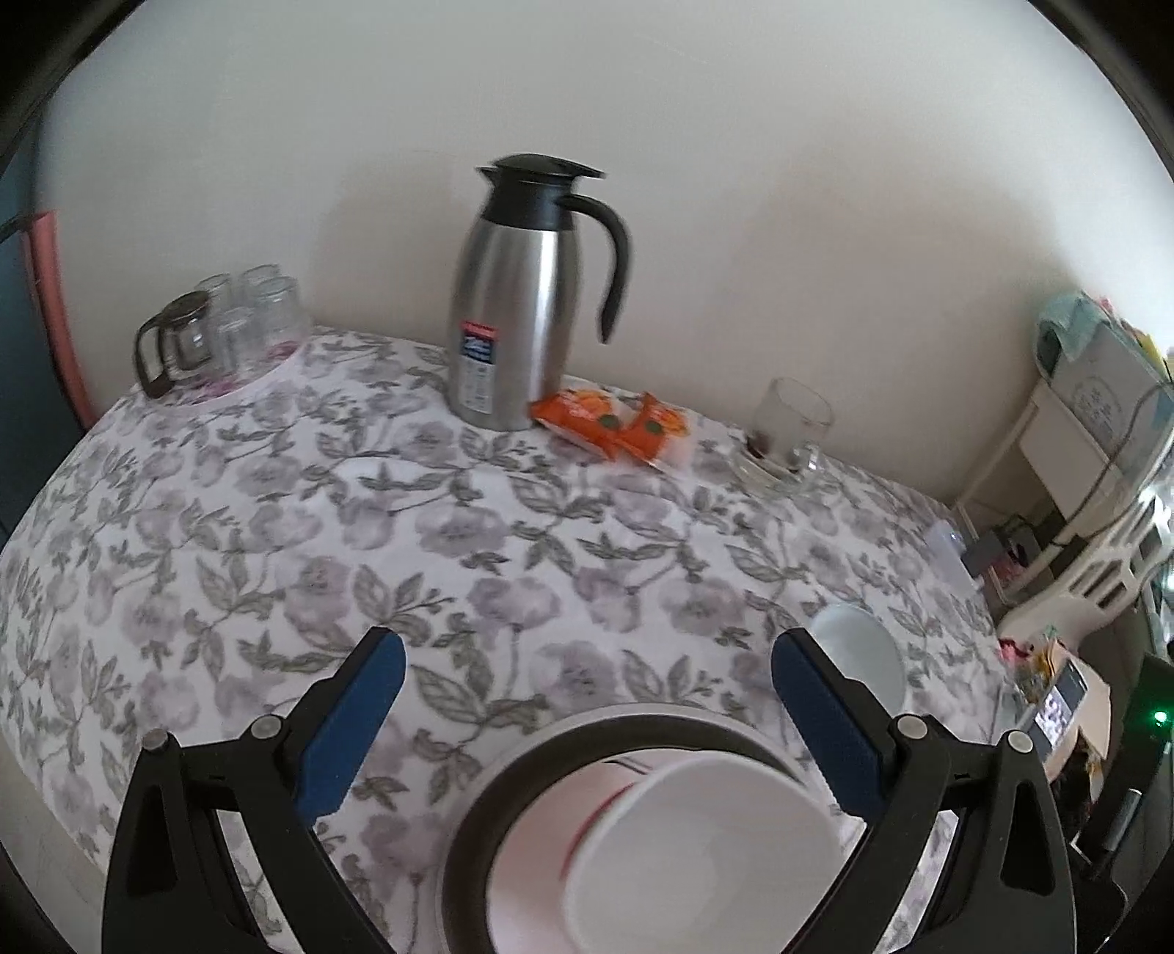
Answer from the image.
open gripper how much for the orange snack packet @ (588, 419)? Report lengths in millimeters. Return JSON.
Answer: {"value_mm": 83}
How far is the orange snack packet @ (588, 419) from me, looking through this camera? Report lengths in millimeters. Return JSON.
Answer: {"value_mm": 448}
